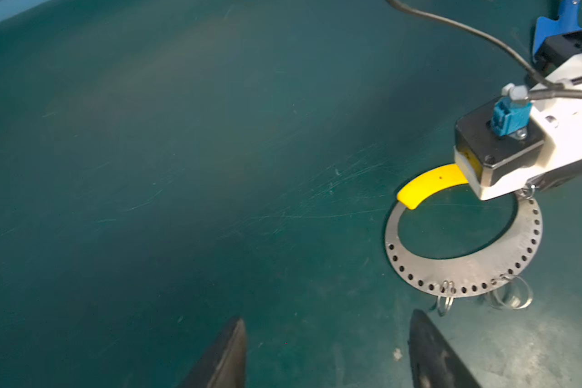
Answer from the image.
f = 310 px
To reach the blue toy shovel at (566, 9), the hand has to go right.
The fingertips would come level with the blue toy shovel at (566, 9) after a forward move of 300 mm.
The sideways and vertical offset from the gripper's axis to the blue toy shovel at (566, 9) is 271 mm right and 67 mm up.
